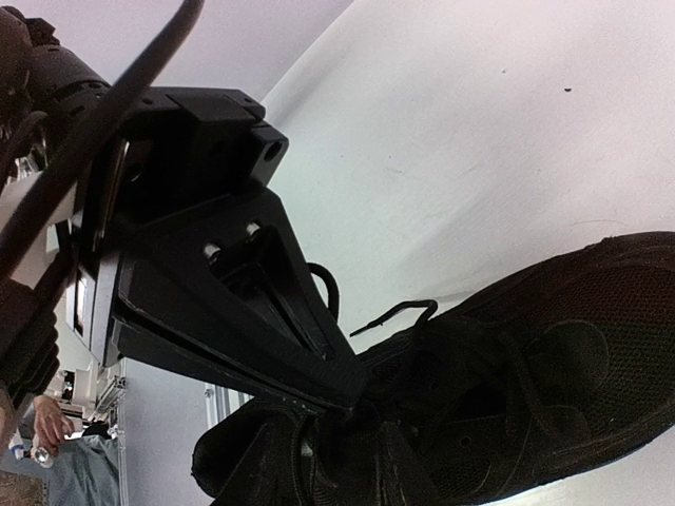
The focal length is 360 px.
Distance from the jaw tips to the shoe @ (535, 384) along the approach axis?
0.011 metres

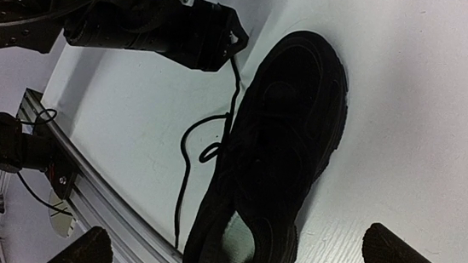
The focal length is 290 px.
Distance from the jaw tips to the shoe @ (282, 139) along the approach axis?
0.126 metres

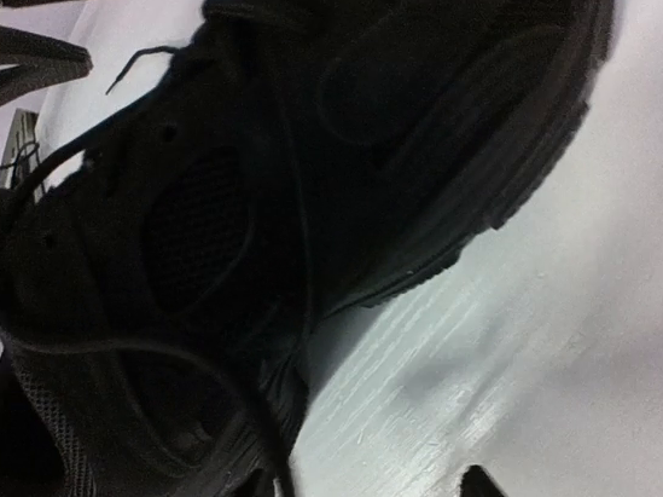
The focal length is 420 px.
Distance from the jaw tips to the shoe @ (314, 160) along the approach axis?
0.008 metres

